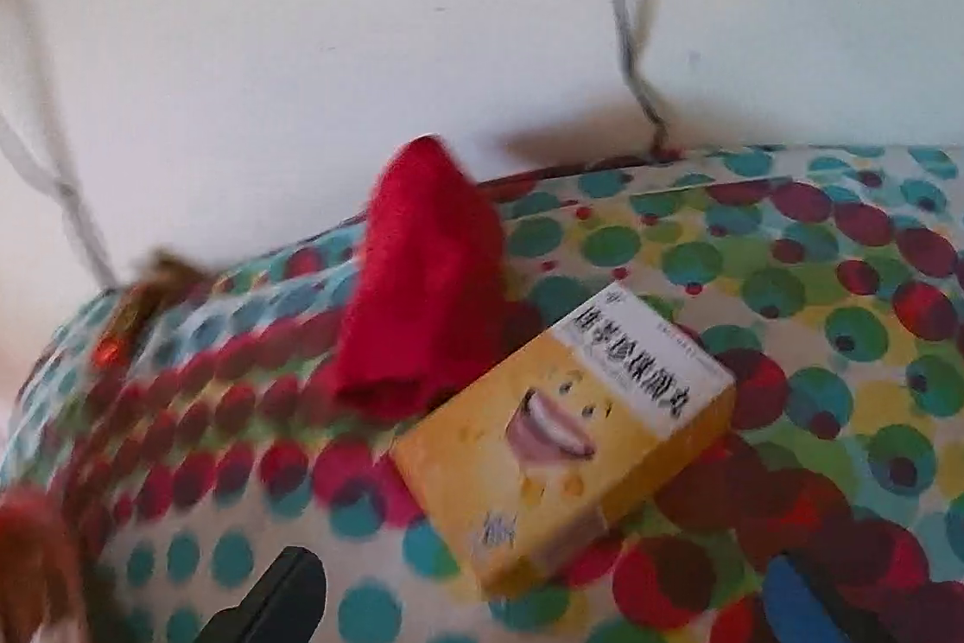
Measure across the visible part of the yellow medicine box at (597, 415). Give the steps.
Real span ~ 8.4 cm
Edges: (438, 533), (695, 343)
Span in the image = sqrt((695 - 438)**2 + (533 - 343)**2) = 320 px
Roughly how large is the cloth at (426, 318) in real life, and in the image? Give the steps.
Real span ~ 9.1 cm
Edges: (404, 417), (460, 171)
Span in the image = sqrt((460 - 404)**2 + (417 - 171)**2) = 252 px
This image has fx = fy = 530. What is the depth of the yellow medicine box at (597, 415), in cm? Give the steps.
Distance from the camera = focal length * real span / span in the image = 530 * 8.4 / 320 = 13.9 cm
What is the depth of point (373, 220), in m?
0.189
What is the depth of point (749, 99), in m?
0.211
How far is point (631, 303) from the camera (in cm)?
15.2
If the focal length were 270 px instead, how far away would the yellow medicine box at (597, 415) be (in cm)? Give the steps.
Distance from the camera = focal length * real span / span in the image = 270 * 8.4 / 320 = 7.1 cm
